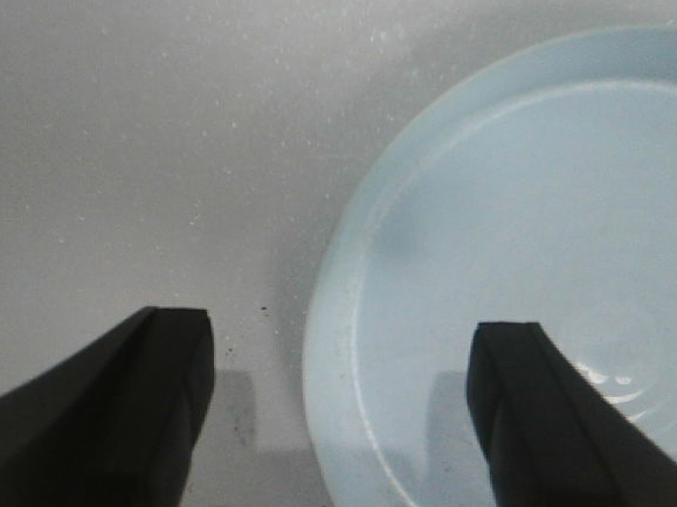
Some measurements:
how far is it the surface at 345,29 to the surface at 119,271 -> Roughly 10.2cm
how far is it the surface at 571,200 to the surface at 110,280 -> Roughly 14.5cm
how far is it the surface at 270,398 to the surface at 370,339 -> Roughly 3.7cm
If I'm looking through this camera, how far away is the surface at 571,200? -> Roughly 17.6cm
